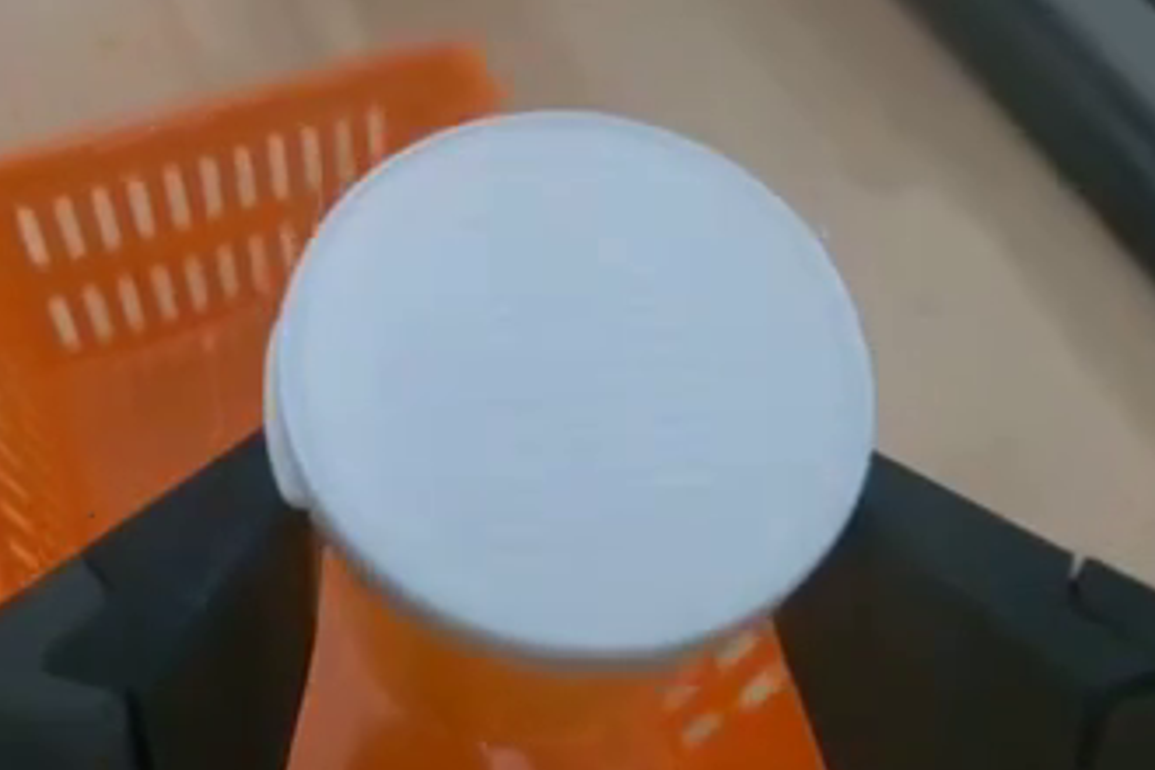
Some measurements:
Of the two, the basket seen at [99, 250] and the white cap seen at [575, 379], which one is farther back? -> basket
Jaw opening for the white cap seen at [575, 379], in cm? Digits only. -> 4.7
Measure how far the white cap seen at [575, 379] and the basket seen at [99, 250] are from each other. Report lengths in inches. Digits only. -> 6.2
